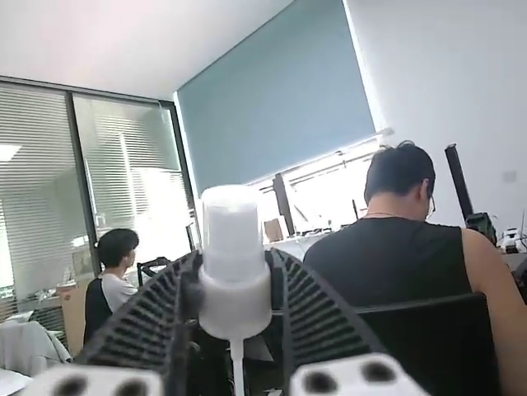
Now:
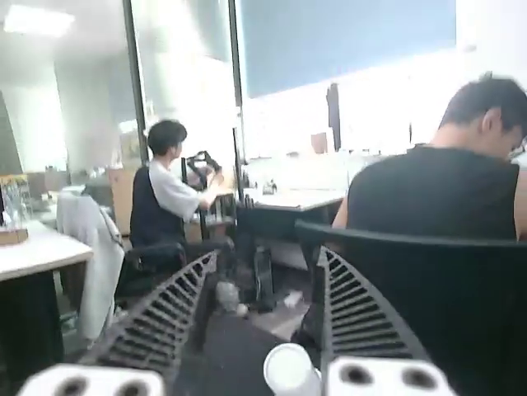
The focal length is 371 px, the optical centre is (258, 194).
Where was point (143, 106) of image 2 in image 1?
[94, 219]
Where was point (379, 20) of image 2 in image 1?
[306, 116]
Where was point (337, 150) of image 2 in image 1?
[291, 234]
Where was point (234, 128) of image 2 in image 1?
[187, 226]
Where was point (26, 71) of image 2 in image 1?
out of view
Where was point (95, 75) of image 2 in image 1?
[43, 196]
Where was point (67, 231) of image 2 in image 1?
[10, 366]
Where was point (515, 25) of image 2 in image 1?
[421, 106]
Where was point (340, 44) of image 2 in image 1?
[277, 140]
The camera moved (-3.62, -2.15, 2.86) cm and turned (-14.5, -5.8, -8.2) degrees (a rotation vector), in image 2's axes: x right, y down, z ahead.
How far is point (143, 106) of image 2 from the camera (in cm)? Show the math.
Match in image 1: (94, 219)
Lens distortion: small
Without the rotation = (94, 219) rotated by (14.5, 5.8, 8.2) degrees = (139, 104)
Parallax in x = 139 - 143 = -4 px, too small to triangulate
Depth by eye ≈ 295.6 cm
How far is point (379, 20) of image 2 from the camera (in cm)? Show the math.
Match in image 1: (306, 116)
Lens distortion: small
Without the rotation = (306, 116) rotated by (14.5, 5.8, 8.2) degrees = (370, 19)
Parallax in x = 370 - 379 = -9 px, too small to triangulate
Depth by eye ≈ 229.3 cm
